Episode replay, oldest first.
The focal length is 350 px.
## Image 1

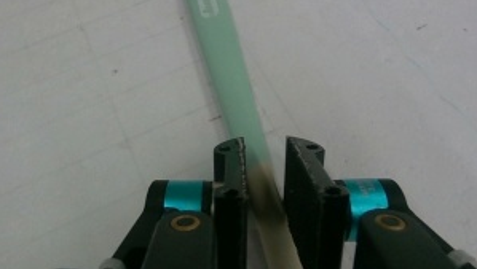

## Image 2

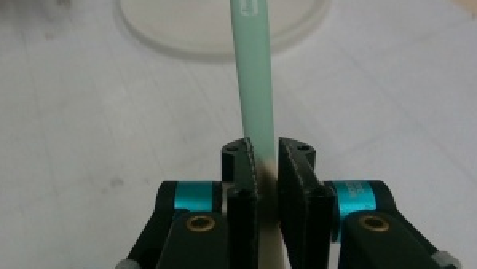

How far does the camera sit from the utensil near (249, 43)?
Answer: Around 11.8 cm.
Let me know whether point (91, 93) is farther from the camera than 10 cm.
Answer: Yes.
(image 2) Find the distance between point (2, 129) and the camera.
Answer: Around 26.2 cm.
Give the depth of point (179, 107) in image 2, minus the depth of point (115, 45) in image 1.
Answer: 13.3 cm.
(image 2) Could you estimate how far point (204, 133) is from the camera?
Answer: Around 25.3 cm.
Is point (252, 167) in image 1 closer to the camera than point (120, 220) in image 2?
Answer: Yes.
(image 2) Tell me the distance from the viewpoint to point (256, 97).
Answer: Around 11.8 cm.
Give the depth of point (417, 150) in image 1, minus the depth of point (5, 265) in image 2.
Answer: -8.4 cm.
